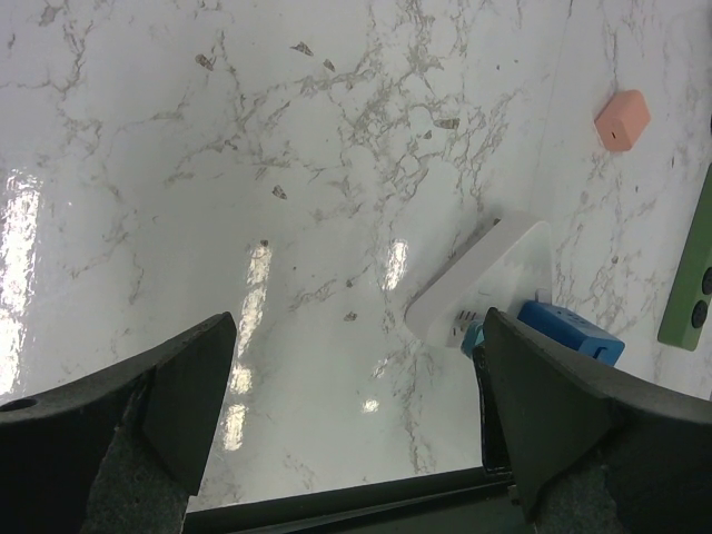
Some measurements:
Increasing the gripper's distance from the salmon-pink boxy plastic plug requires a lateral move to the left.
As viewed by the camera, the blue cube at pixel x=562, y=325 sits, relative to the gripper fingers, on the right.
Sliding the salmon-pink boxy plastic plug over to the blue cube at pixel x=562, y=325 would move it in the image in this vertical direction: down.
